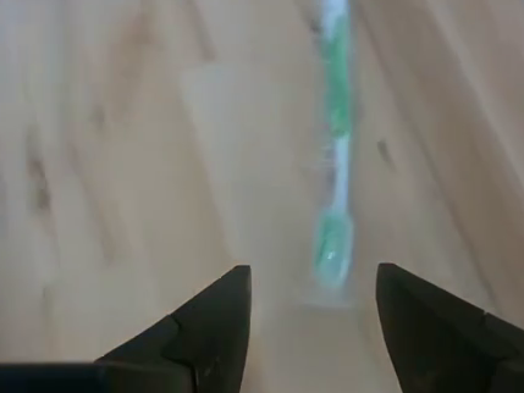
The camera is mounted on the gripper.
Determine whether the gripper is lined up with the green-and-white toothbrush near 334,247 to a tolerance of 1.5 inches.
Yes

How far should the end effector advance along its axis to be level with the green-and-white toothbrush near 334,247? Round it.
6 centimeters

